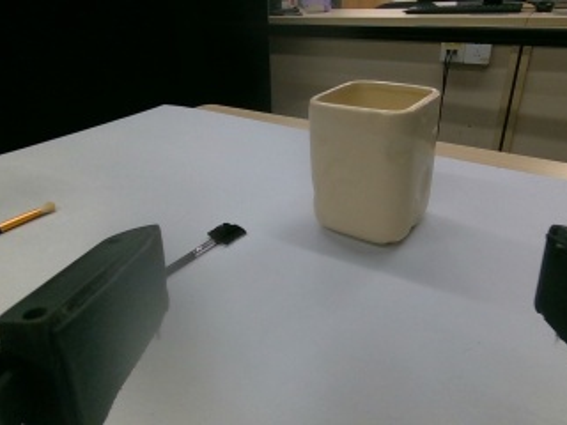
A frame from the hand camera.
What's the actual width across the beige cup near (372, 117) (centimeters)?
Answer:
10.0cm
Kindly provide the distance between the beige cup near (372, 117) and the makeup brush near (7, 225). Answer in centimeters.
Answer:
34.3cm
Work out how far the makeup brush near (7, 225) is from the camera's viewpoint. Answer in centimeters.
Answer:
35.1cm
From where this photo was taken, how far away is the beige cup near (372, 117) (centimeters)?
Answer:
25.4cm
